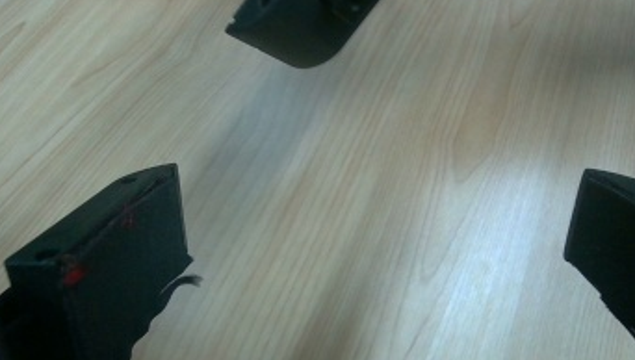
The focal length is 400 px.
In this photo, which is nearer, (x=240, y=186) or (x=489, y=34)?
(x=240, y=186)

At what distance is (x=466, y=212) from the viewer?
0.214m

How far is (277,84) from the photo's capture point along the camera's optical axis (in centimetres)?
24.4

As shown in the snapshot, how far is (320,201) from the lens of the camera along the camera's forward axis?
0.215m

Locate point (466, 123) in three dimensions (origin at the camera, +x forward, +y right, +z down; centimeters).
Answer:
(23.6, 9.0, -3.4)

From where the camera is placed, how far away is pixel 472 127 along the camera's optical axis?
235 millimetres

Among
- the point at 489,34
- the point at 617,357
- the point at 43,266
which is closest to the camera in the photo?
the point at 43,266

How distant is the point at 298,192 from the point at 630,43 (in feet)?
0.826

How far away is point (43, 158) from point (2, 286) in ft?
0.219

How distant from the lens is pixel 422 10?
270mm

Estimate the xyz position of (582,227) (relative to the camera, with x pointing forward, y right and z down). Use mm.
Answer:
(84, 57, 10)

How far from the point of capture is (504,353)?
0.614 feet

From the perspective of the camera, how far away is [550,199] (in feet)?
0.715

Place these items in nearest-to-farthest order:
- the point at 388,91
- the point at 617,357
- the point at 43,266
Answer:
the point at 43,266, the point at 617,357, the point at 388,91

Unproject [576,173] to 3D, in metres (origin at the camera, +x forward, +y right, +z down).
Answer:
(0.225, 0.150, -0.004)

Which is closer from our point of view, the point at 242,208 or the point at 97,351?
the point at 97,351

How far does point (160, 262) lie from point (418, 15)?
0.825 ft

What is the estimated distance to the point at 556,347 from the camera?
18.8 cm

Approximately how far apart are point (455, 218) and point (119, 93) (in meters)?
0.204

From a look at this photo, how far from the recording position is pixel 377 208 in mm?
214

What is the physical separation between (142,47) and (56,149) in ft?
0.258

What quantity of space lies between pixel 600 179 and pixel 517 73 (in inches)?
7.85
